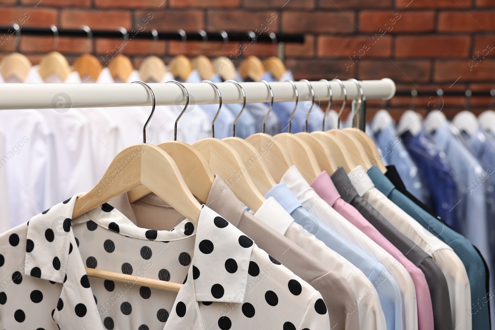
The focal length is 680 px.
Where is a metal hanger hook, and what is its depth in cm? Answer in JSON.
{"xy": [152, 107], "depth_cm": 84.8}
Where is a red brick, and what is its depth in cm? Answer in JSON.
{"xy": [396, 21], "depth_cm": 196.8}
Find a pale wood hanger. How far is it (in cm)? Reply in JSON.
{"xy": [144, 174], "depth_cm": 81.7}
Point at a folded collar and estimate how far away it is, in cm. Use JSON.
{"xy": [344, 185], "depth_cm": 97.3}
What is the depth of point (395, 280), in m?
0.860
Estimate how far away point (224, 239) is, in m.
0.780
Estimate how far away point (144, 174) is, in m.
0.817
